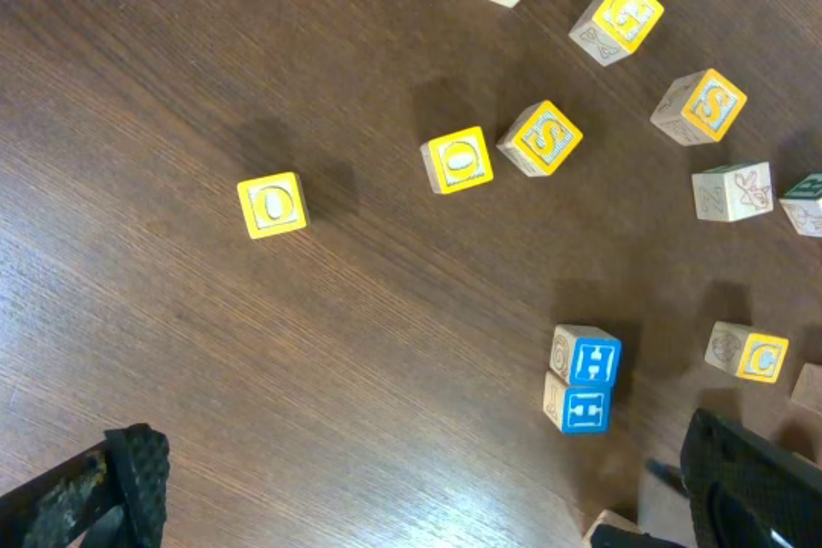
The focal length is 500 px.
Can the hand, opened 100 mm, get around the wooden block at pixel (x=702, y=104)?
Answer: yes
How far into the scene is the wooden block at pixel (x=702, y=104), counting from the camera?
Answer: approximately 280 mm
